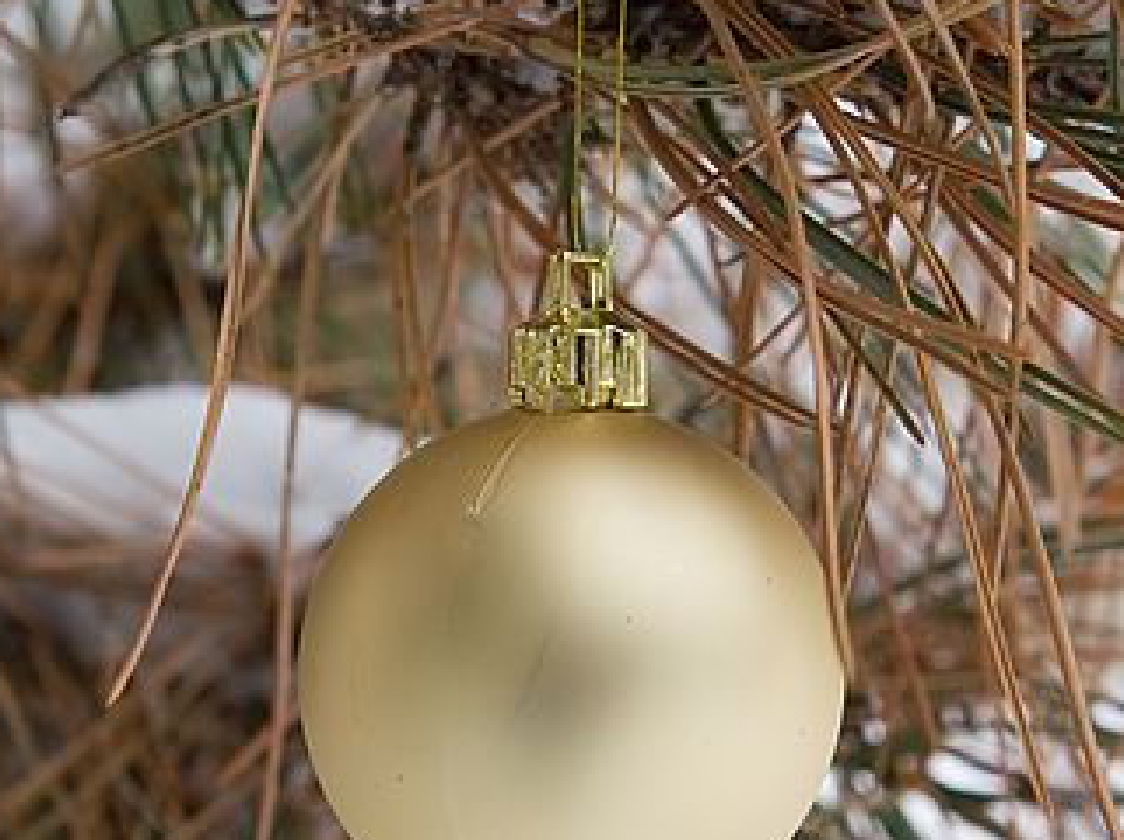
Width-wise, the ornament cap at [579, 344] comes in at 1.5 cm.
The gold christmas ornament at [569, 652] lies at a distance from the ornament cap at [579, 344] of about 4.3 cm.
